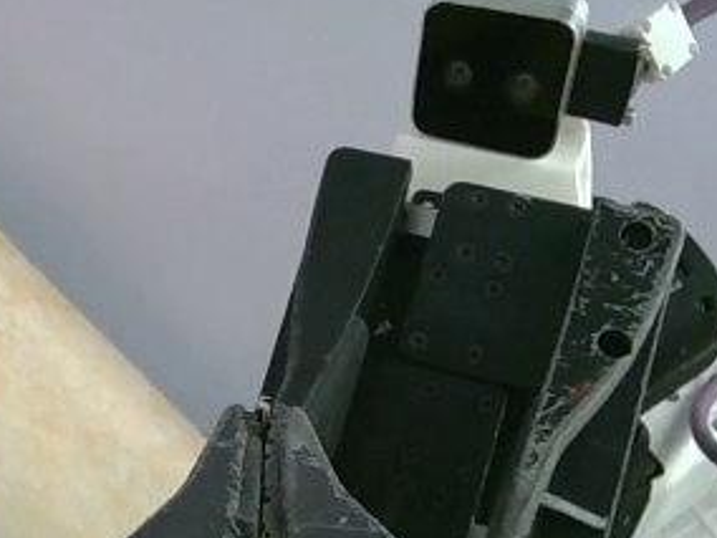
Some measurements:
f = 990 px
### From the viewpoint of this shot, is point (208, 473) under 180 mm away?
yes

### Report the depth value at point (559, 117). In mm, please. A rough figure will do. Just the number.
276

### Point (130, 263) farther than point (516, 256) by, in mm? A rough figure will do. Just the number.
545

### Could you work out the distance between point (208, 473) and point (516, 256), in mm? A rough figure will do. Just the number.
158

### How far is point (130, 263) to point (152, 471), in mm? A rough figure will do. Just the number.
203

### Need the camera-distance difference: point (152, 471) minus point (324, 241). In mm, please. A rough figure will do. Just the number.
421

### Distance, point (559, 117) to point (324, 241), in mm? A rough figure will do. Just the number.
78

